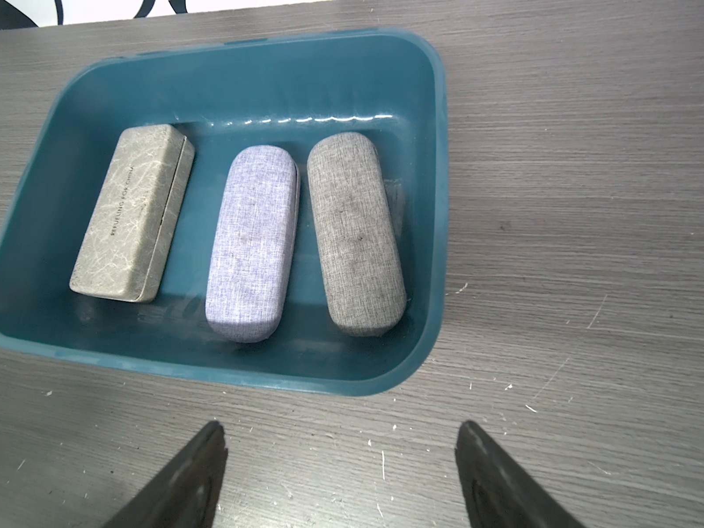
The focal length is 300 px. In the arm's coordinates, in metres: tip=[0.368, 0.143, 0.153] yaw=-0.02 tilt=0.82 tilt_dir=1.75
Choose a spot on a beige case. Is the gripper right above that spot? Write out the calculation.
Beige case: pixel (133, 215)
Spot straight below the gripper: (391, 401)
Gap right in the image ≈ -0.207 m
Gap up in the image ≈ 0.135 m
Image right, in the arm's axes = (cos(yaw), sin(yaw)) = (cos(-0.02), sin(-0.02)) = (1.000, -0.020)
Image up, in the arm's axes = (-sin(yaw), cos(yaw)) = (0.020, 1.000)
Move = gap right * image right + gap up * image up = -0.207 * (1.000, -0.020) + 0.135 * (0.020, 1.000) = (-0.204, 0.139) m
Goal = tip + move = (0.368, 0.143) + (-0.204, 0.139) = (0.164, 0.282) m
Length of the move = sqrt((-0.204)^2 + 0.139^2) = 0.247 m
Lined up (within 0.02 m)? 0.247 >= 0.02, so no
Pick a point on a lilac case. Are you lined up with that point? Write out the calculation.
Lilac case: pixel (251, 241)
Spot straight below the gripper: (391, 401)
Gap right in the image ≈ -0.099 m
Gap up in the image ≈ 0.107 m
Image right, in the arm's axes = (cos(yaw), sin(yaw)) = (cos(-0.02), sin(-0.02)) = (1.000, -0.020)
Image up, in the arm's axes = (-sin(yaw), cos(yaw)) = (0.020, 1.000)
Move = gap right * image right + gap up * image up = -0.099 * (1.000, -0.020) + 0.107 * (0.020, 1.000) = (-0.097, 0.109) m
Goal = tip + move = (0.368, 0.143) + (-0.097, 0.109) = (0.271, 0.252) m
Length of the move = sqrt((-0.097)^2 + 0.109^2) = 0.146 m
Lined up (within 0.02 m)? 0.146 >= 0.02, so no
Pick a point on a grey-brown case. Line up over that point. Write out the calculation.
Grey-brown case: pixel (355, 234)
Spot straight below the gripper: (391, 401)
Gap right in the image ≈ -0.017 m
Gap up in the image ≈ 0.106 m
Image right, in the arm's axes = (cos(yaw), sin(yaw)) = (cos(-0.02), sin(-0.02)) = (1.000, -0.020)
Image up, in the arm's axes = (-sin(yaw), cos(yaw)) = (0.020, 1.000)
Move = gap right * image right + gap up * image up = -0.017 * (1.000, -0.020) + 0.106 * (0.020, 1.000) = (-0.015, 0.106) m
Goal = tip + move = (0.368, 0.143) + (-0.015, 0.106) = (0.353, 0.249) m
Length of the move = sqrt((-0.015)^2 + 0.106^2) = 0.107 m
Lined up to begin with (within 0.02 m)? 0.107 >= 0.02, so no
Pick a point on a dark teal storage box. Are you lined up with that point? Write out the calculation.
Dark teal storage box: pixel (440, 182)
Spot straight below the gripper: (391, 401)
Gap right in the image ≈ 0.041 m
Gap up in the image ≈ 0.119 m
Image right, in the arm's axes = (cos(yaw), sin(yaw)) = (cos(-0.02), sin(-0.02)) = (1.000, -0.020)
Image up, in the arm's axes = (-sin(yaw), cos(yaw)) = (0.020, 1.000)
Move = gap right * image right + gap up * image up = 0.041 * (1.000, -0.020) + 0.119 * (0.020, 1.000) = (0.043, 0.118) m
Goal = tip + move = (0.368, 0.143) + (0.043, 0.118) = (0.411, 0.261) m
Length of the move = sqrt(0.043^2 + 0.118^2) = 0.126 m
Lined up (within 0.02 m)? 0.126 >= 0.02, so no
